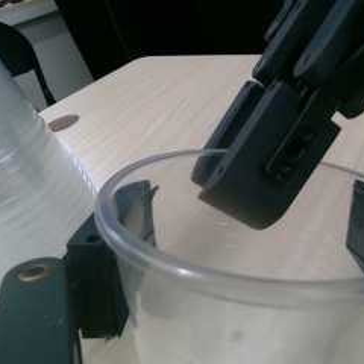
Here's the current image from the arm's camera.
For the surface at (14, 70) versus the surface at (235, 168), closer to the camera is the surface at (235, 168).
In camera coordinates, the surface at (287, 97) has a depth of 84 mm.
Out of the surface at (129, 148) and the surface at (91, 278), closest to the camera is the surface at (91, 278).
